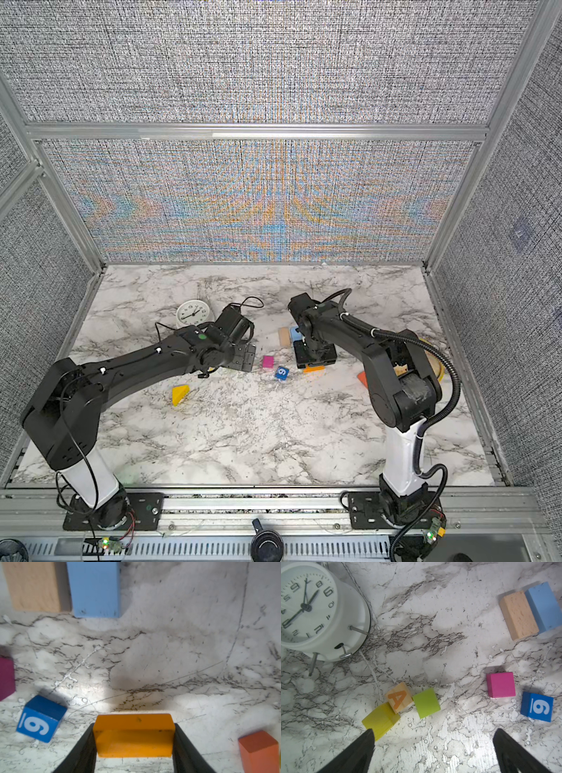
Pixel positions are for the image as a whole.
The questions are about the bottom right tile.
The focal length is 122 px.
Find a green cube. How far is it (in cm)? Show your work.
Pixel: (426, 702)
Endpoints: (416, 707), (437, 699)
Size in the image = sqrt((437 - 416)**2 + (707 - 699)**2) = 22 px
Physical size ~ 3.1 cm
Distance = focal length * physical size / size in the image = 122 * 3.1 / 22 = 17.2 cm
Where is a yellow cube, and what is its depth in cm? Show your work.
Pixel: (379, 720)
Endpoints: (372, 711), (389, 730)
Size in the image = sqrt((389 - 372)**2 + (730 - 711)**2) = 25 px
Physical size ~ 3.0 cm
Distance = focal length * physical size / size in the image = 122 * 3.0 / 25 = 14.6 cm
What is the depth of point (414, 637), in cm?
18.8
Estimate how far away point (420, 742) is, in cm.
17.5
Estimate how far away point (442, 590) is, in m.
0.19
